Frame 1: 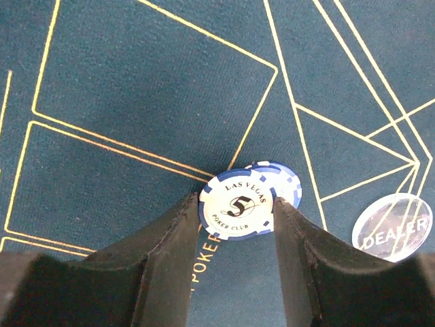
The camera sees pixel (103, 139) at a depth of 136mm.
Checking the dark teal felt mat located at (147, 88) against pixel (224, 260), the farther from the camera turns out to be pixel (224, 260).
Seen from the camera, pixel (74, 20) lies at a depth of 116mm.
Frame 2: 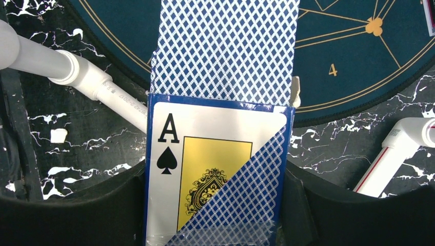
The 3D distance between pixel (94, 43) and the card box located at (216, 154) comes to 240mm.
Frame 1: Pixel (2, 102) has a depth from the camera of 126mm.
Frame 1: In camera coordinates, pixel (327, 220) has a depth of 166mm.
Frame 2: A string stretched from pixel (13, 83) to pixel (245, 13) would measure 299mm.
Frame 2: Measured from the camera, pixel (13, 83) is 260mm away.
